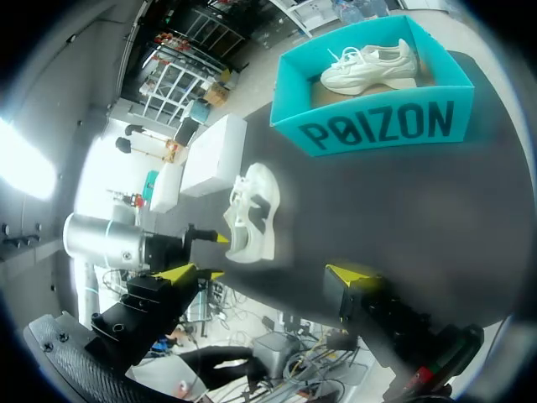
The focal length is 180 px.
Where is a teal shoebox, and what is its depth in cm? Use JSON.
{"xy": [349, 122], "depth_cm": 26.6}
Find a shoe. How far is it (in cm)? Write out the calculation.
Position in the image: (254, 197)
Endpoints: (226, 210), (274, 215)
Apparent size = √((274 - 226)² + (215 - 210)²) = 48 px
True size ≈ 12.6 cm
Distance = focal length × true size / apparent size = 180 × 12.6 / 48 = 47.2 cm
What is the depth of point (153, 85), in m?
2.79
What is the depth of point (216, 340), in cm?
171.8
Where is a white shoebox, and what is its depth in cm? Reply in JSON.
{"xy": [215, 154], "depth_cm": 62.4}
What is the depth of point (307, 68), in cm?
41.6
